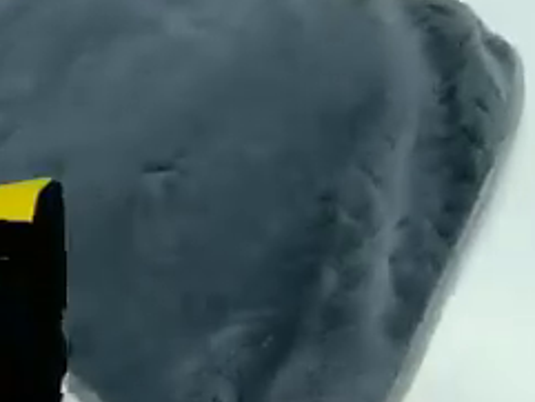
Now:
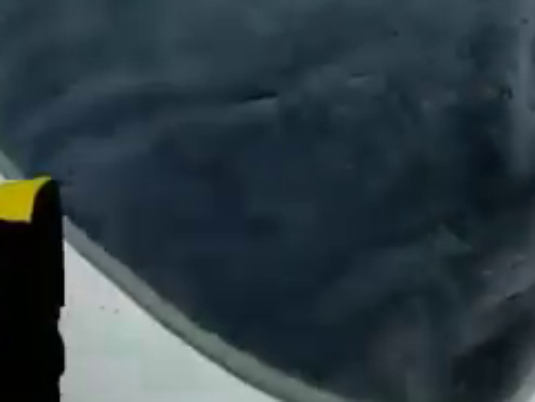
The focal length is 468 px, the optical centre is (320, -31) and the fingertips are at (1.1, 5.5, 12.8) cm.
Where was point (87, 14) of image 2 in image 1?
[32, 71]
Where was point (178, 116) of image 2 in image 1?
[92, 179]
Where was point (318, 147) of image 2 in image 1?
[204, 213]
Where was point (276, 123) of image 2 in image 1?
[169, 195]
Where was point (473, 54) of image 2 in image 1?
[366, 119]
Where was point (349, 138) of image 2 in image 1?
[234, 208]
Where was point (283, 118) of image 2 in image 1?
[176, 190]
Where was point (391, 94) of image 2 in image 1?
[281, 161]
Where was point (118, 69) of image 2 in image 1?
[49, 129]
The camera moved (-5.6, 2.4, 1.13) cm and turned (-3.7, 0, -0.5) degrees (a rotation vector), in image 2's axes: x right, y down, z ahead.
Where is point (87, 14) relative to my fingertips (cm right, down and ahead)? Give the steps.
In image 1: (32, 71)
Lens distortion: too large to triangulate
Estimated depth ≈ 27.3 cm
Right of the camera ≈ -15.0 cm
Down from the camera ≈ 2.9 cm
Offset = (right, down, depth) - fingertips = (-15.0, 2.9, 27.3) - (1.1, 5.5, 12.8) = (-16.1, -2.6, 14.5) cm
Between the fingers? no
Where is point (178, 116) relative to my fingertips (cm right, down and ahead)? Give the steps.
In image 1: (92, 179)
Lens distortion: too large to triangulate
Estimated depth ≈ 20.8 cm
Right of the camera ≈ -6.8 cm
Down from the camera ≈ 7.0 cm
Offset = (right, down, depth) - fingertips = (-6.8, 7.0, 20.8) - (1.1, 5.5, 12.8) = (-7.9, 1.5, 8.0) cm
Between the fingers? no
